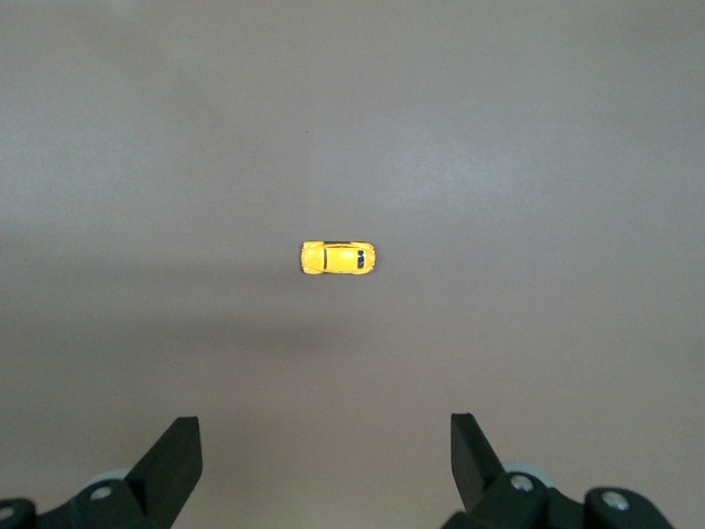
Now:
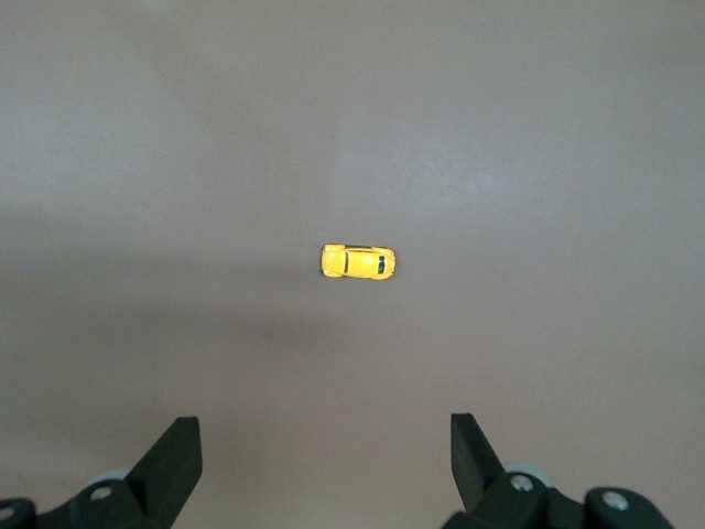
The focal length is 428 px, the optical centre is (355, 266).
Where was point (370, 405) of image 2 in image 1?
[358, 401]
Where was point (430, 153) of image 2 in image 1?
[404, 144]
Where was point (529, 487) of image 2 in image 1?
on the gripper
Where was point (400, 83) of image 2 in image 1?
[370, 75]
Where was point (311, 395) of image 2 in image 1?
[298, 394]
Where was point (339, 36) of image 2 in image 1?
[307, 31]
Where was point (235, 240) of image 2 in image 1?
[213, 242]
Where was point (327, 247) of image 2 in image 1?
[306, 244]
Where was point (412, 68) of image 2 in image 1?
[382, 59]
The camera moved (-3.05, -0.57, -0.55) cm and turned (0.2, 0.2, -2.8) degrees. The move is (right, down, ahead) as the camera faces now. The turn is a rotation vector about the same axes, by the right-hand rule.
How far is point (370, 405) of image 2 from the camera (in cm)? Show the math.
Same point in image 1: (358, 401)
Lens distortion: small
With the camera's turn undone = (358, 401) rotated by (-0.2, -0.2, 2.8) degrees = (350, 403)
Parallax in x = 350 - 370 = -20 px
Pixels from centre = 350 - 355 = -5 px
Depth = (focal length * move right - pixels from centre * move ahead) / parallax = (428 * (-3.05) - (-5) * (-0.55)) / (-20) = (-1305.4 - 2.75) / (-20) = -1308.15 / (-20) = 65.4 cm
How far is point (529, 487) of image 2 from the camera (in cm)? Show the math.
Same point in image 1: it moves with the camera, so can't triangulate
Depth by eye ~ 10.3 cm
